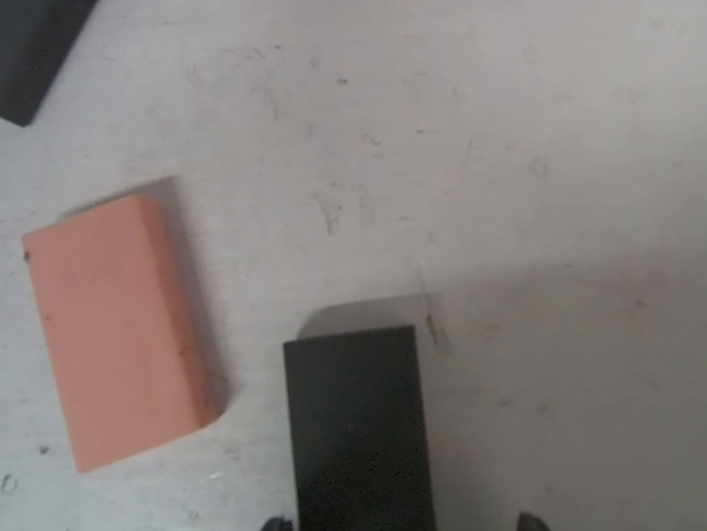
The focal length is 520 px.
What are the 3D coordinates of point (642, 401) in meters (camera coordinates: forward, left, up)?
(0.100, -0.057, -0.025)

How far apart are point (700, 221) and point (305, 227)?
3.19 inches

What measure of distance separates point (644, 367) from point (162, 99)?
0.114 m

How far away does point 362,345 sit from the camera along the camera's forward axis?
100 millimetres

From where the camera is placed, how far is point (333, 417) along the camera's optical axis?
0.327ft

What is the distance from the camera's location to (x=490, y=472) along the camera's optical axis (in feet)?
0.339

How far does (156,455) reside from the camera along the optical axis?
0.112 m

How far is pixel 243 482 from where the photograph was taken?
0.110 meters

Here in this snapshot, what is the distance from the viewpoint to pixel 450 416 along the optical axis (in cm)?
10.5

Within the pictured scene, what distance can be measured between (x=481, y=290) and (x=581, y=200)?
0.027 m

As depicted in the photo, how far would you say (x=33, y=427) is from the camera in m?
0.116

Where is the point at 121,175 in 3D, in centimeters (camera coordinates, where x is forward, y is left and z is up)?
(11.7, 4.9, 1.8)

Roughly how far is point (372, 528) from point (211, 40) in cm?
9.9

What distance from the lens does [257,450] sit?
0.110 metres

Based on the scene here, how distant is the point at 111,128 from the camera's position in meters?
0.118

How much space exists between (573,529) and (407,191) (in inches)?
2.77

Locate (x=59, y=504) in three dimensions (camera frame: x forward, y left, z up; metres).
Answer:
(0.114, 0.059, -0.045)

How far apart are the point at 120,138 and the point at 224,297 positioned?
0.040 metres
